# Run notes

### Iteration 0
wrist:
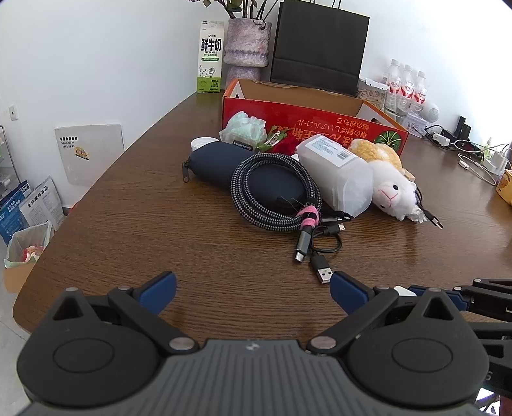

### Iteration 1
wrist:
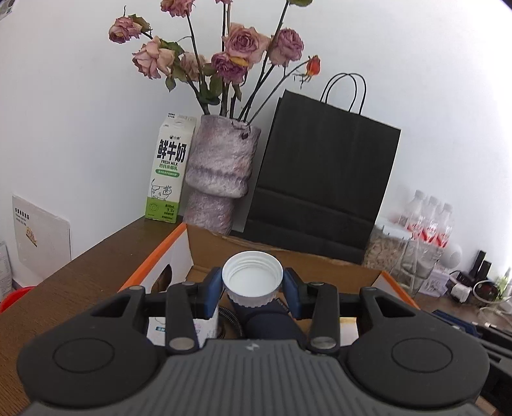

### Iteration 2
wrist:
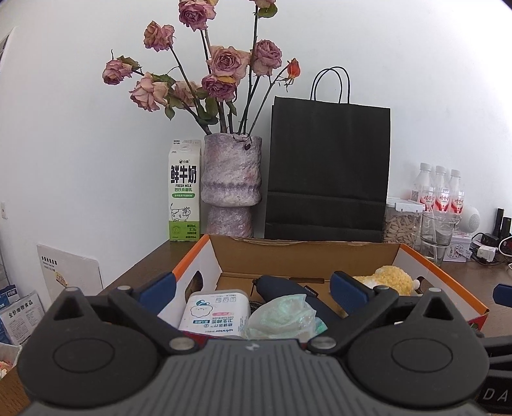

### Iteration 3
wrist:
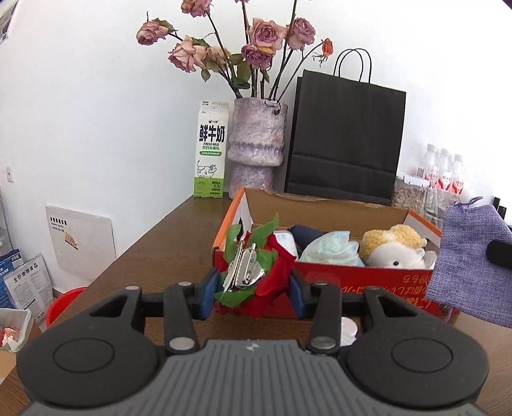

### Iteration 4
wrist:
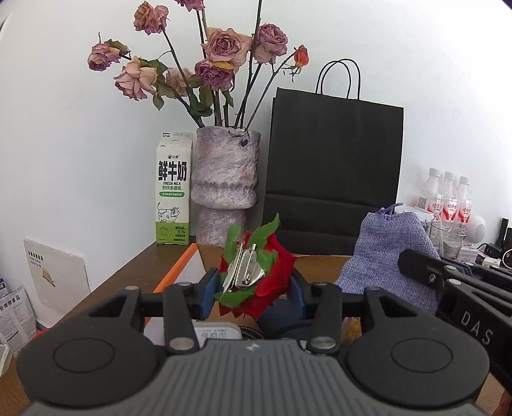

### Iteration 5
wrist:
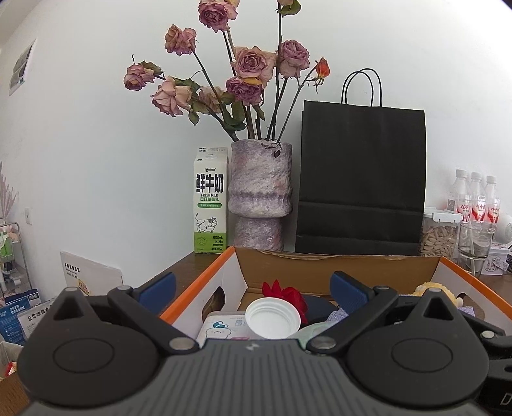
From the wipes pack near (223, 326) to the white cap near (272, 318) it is 45mm.
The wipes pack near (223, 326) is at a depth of 178mm.
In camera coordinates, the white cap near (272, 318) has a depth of 162mm.
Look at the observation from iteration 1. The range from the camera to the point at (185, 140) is 463mm.
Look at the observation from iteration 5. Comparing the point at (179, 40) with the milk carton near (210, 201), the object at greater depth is the milk carton near (210, 201).
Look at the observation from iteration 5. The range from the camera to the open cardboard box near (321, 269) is 322mm.
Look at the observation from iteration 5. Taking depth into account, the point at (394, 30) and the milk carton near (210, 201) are 661mm apart.
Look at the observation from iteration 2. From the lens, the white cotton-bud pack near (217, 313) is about 198mm away.
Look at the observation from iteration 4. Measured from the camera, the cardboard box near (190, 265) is 279mm away.
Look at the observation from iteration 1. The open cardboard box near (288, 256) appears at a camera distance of 344mm.
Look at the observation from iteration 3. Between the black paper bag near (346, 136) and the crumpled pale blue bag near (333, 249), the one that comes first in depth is the crumpled pale blue bag.
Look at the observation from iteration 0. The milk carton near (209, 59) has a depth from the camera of 602mm.
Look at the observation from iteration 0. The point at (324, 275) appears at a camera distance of 184mm.
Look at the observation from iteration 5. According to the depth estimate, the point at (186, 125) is 598mm from the camera.
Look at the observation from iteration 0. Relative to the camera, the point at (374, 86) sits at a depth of 598mm.
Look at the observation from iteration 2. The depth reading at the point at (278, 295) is 258mm.
